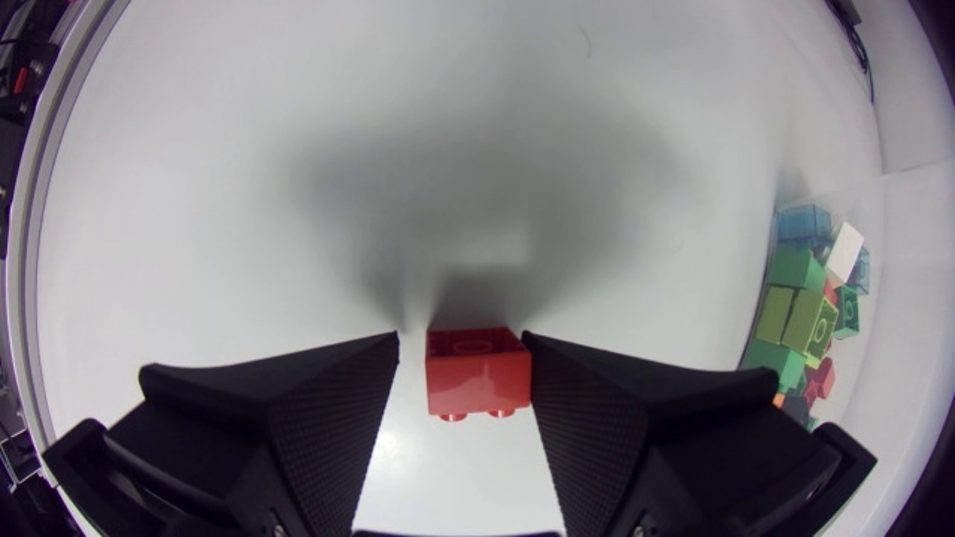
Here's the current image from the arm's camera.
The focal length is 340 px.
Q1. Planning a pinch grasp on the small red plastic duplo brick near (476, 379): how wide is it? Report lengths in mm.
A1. About 34 mm

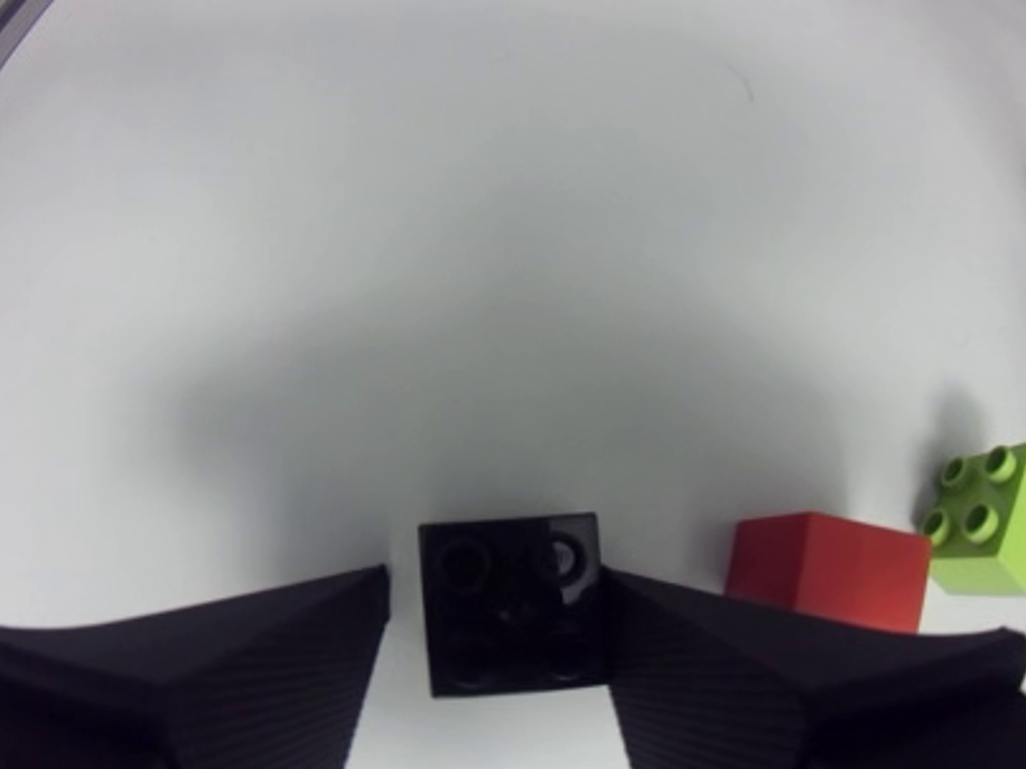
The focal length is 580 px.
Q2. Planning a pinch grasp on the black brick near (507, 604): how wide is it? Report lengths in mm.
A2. About 35 mm

